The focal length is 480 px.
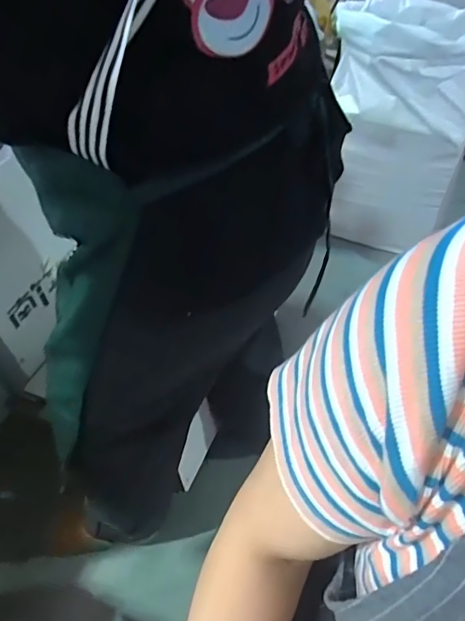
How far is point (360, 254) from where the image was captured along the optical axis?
1.502 meters

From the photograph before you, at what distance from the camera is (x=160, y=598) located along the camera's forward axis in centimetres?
88.7

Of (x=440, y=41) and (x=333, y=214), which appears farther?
(x=333, y=214)

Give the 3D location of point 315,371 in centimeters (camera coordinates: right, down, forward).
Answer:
(4.1, 3.0, 23.0)

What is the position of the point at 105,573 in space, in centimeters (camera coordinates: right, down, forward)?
(-25.6, 52.9, 92.7)

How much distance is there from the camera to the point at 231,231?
0.460 meters

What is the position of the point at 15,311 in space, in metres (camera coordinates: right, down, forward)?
(-0.402, 0.004, 0.897)

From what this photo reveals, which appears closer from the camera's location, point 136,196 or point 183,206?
point 136,196

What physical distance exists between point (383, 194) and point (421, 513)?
1.320 meters

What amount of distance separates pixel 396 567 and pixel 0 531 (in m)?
1.024

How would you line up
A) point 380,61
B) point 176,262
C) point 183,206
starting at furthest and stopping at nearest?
point 380,61, point 176,262, point 183,206

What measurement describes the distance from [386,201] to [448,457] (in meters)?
1.328

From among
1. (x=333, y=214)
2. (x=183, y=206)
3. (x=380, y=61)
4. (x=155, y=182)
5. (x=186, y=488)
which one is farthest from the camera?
(x=333, y=214)

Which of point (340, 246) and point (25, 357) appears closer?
point (25, 357)

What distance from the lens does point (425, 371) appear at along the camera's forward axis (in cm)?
17.8

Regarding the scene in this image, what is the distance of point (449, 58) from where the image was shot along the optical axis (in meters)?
1.083

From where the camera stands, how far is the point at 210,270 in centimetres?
50.6

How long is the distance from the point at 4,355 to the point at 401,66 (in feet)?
3.467

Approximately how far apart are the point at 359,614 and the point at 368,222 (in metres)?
1.336

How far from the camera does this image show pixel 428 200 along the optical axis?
134.7 cm

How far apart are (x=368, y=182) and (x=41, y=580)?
127.4 centimetres

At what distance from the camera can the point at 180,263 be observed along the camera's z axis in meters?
0.498

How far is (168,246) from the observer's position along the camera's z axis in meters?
0.481
